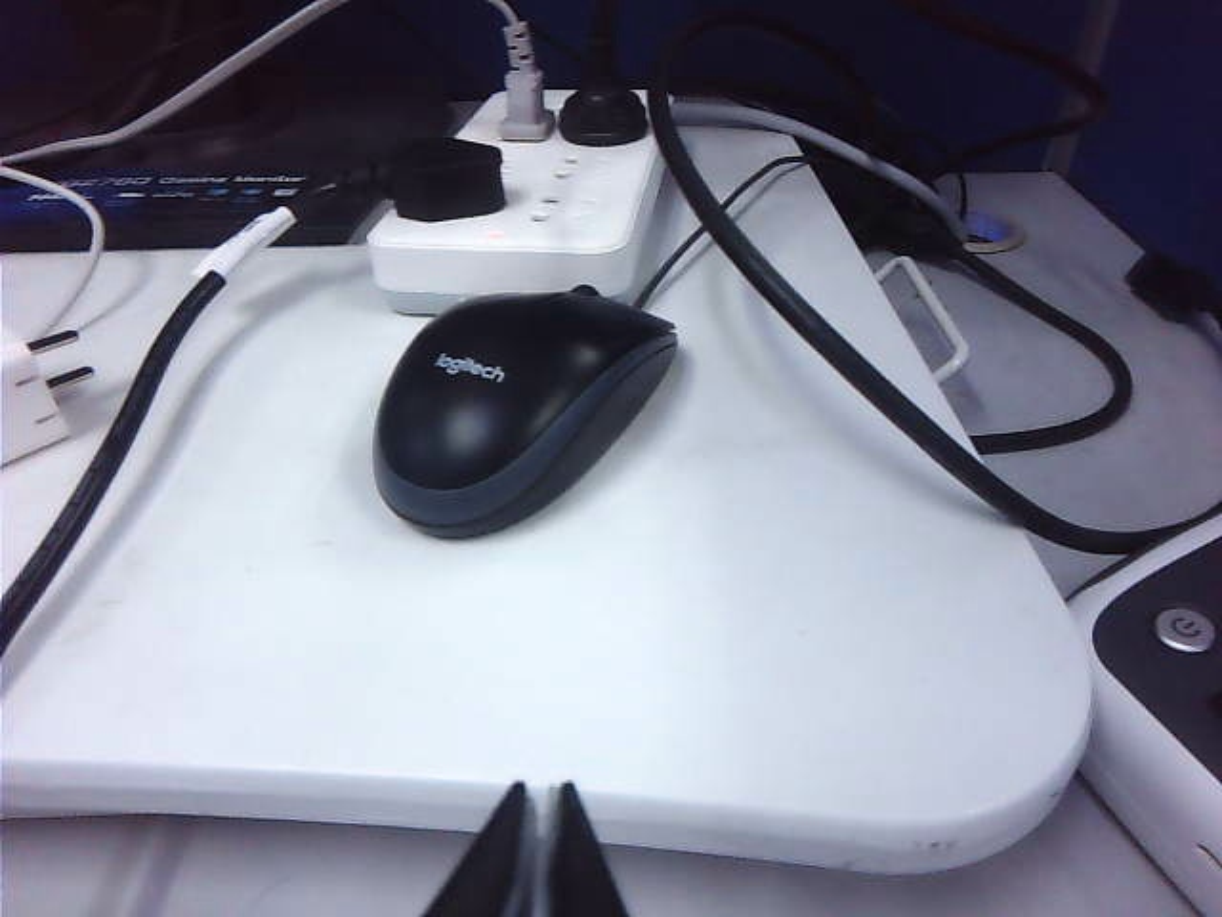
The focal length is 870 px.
Is the black mouse @ [516, 390] too wide for the fingers, given they open to 0.1 meters?
[A] Yes [B] No
Answer: [B] No
Moving the black mouse @ [516, 390] toward the white power strip @ [569, 228]: up or down, as seen in the picture?
[A] down [B] up
Answer: [B] up
